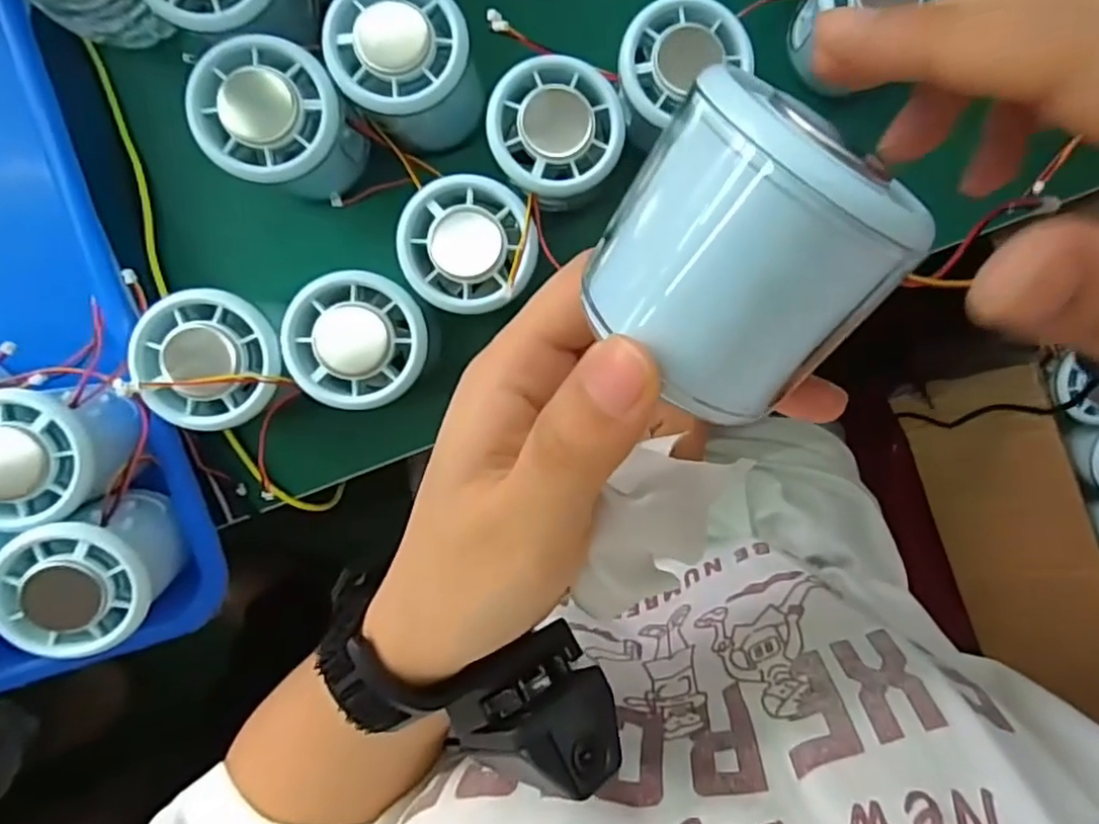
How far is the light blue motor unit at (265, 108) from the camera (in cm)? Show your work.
Edge pixels: (195, 141), (368, 142)
Real size ≈ 7.6 cm
Apparent size = sqrt((368 - 195)^2 + (142 - 141)^2) = 173 px
Focal length ≈ 650 px
Depth = focal length * real size / apparent size = 650 * 7.6 / 173 = 28.6 cm
